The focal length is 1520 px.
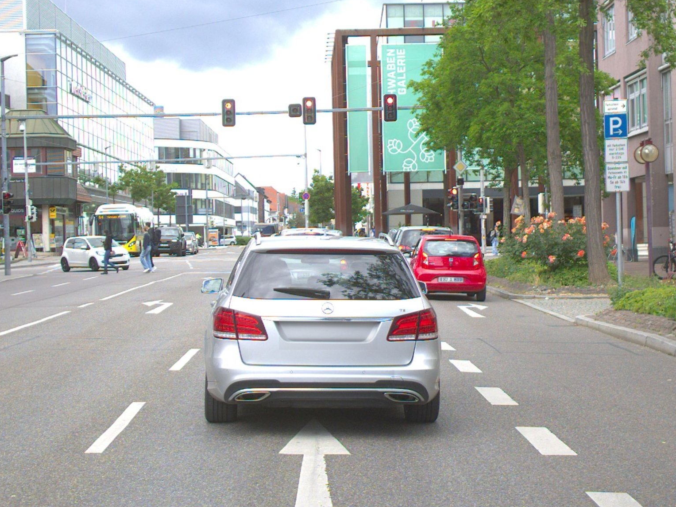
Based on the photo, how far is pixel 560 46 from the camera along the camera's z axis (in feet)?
134

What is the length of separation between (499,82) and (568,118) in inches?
168

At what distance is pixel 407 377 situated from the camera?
10801mm

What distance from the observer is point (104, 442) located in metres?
11.0

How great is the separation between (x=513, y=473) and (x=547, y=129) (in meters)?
34.6

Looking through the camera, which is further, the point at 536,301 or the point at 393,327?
the point at 536,301

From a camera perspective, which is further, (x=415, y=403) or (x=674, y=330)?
(x=674, y=330)

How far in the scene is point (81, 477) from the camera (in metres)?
9.39

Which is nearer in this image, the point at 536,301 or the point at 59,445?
the point at 59,445

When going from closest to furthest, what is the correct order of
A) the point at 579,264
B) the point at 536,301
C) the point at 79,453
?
the point at 79,453, the point at 536,301, the point at 579,264

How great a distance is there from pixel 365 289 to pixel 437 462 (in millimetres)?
1423

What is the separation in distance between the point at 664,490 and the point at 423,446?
231 centimetres

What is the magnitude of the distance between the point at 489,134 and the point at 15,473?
3586cm

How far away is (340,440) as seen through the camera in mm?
11082

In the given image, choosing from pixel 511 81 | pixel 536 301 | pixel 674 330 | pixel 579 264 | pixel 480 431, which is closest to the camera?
pixel 480 431

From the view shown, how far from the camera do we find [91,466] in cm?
986

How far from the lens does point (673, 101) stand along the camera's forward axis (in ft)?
181

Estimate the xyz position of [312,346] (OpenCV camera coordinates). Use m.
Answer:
(-0.18, 0.66, 10.87)

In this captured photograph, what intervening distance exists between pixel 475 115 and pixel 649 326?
24.3 m

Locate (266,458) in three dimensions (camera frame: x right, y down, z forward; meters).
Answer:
(-0.48, 1.37, 10.16)

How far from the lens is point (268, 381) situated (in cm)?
1074

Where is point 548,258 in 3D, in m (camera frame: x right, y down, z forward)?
(5.23, 0.13, 37.75)

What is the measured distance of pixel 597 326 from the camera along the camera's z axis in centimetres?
2488
